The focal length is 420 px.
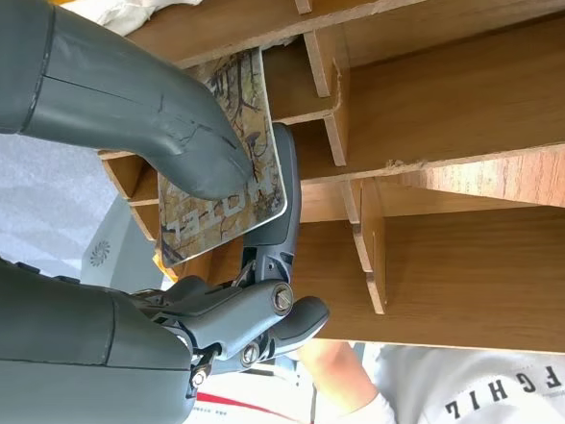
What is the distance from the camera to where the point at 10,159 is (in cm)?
188.3

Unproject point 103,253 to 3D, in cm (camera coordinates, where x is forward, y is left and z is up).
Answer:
(130.9, 59.3, -13.7)

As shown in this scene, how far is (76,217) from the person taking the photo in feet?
7.95

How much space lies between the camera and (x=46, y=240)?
9.418 ft

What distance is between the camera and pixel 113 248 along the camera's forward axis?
4.225 ft

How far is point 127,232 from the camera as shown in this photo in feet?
4.28

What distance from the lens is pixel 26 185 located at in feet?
6.92

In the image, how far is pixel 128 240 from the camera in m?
1.30

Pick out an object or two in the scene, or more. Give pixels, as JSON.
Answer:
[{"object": "box", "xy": [481, 82]}, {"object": "patterned room key card", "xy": [198, 227]}]

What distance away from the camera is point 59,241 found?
111.65 inches
